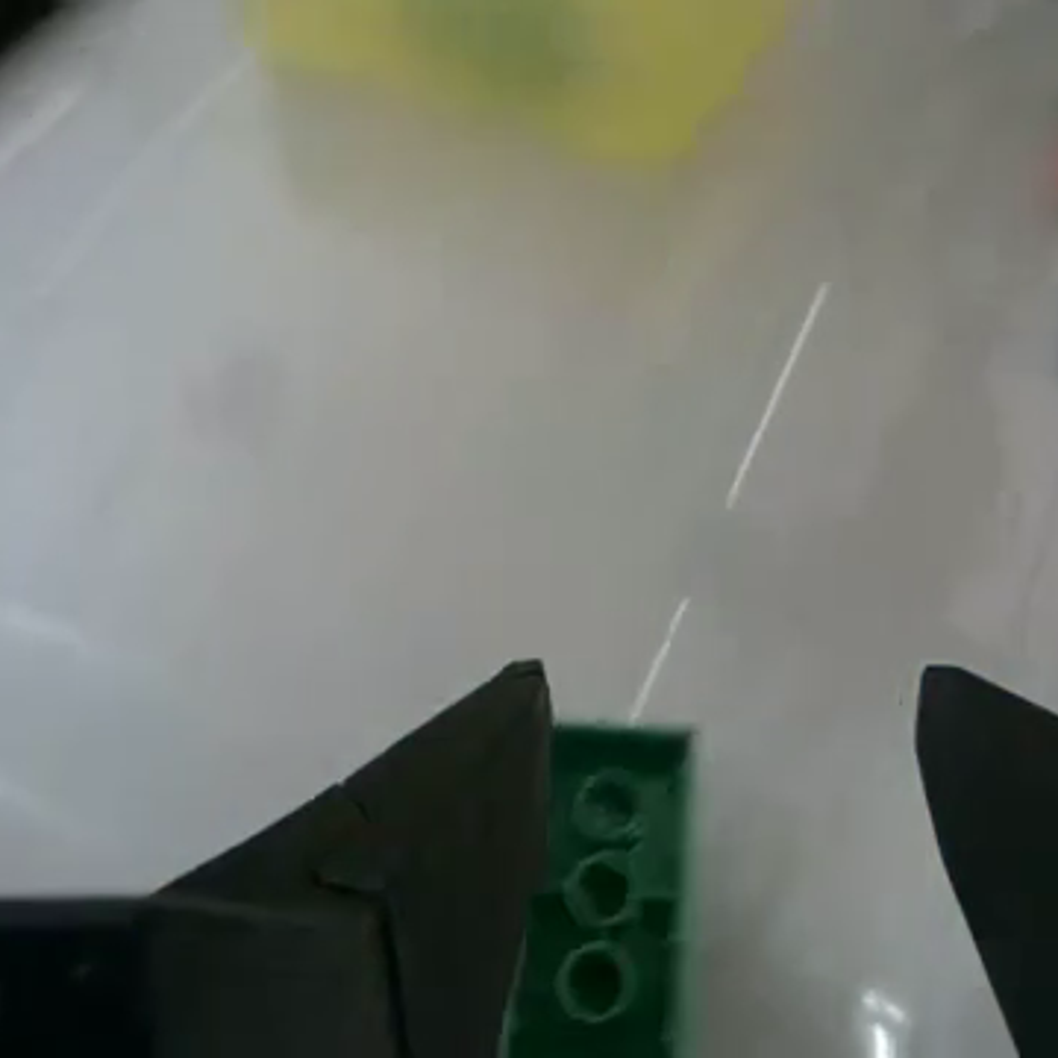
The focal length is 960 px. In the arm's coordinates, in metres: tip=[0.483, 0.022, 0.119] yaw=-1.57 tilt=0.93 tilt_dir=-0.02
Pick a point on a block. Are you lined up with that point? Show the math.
Block: at (601, 974)
Going straight down, the gripper lands at: (698, 890)
Offset right in the picture ≈ -0.018 m
Offset up in the picture ≈ -0.018 m
Picture right, in the arm's axes = (cos(yaw), sin(yaw)) = (cos(-1.57), sin(-1.57)) = (0.001, -1.000)
Picture up, in the arm's axes = (-sin(yaw), cos(yaw)) = (1.000, 0.001)
Move = offset right * picture right + offset up * picture up = -0.018 * (0.001, -1.000) + (-0.018) * (1.000, 0.001) = (-0.018, 0.018) m
New position = tip + move = (0.483, 0.022) + (-0.018, 0.018) = (0.465, 0.040) m
Length of the move = sqrt((-0.018)^2 + 0.018^2) = 0.025 m
Lined up (within 0.02 m)? 0.025 >= 0.02, so no
